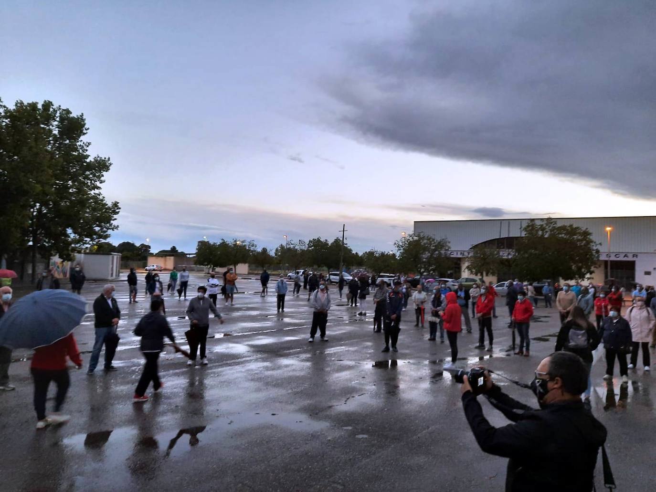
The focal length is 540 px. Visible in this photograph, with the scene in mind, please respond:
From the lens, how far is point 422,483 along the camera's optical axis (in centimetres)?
527

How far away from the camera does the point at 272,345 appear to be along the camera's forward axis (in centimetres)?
1393

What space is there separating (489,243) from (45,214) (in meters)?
52.2

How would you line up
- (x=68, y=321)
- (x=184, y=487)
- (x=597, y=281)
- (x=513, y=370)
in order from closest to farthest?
(x=184, y=487) → (x=68, y=321) → (x=513, y=370) → (x=597, y=281)

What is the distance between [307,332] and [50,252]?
31094 mm

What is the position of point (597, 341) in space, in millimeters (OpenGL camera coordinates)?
(3981, -1417, -7922)

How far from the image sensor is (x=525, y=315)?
12977 mm

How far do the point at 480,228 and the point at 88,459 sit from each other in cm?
6971

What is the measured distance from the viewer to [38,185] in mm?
29891

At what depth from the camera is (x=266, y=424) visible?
709 centimetres

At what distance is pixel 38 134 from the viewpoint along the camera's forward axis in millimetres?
32469

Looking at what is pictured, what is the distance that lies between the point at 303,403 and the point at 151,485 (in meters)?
3.40

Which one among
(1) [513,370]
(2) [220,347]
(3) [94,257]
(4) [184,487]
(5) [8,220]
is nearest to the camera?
(4) [184,487]

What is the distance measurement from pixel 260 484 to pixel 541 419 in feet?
10.8

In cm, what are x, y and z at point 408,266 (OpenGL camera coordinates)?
(902, -234, -5981)

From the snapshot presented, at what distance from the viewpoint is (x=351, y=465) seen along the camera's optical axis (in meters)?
5.70

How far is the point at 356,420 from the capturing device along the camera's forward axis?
737 centimetres

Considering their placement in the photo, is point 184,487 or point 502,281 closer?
point 184,487

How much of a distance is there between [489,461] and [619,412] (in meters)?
3.47

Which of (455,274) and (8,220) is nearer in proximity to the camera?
(8,220)

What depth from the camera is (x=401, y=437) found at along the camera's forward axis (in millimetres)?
6645

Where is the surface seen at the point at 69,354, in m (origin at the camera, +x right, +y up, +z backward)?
(-3.24, -1.36, -6.72)

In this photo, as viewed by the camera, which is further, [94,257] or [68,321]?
[94,257]
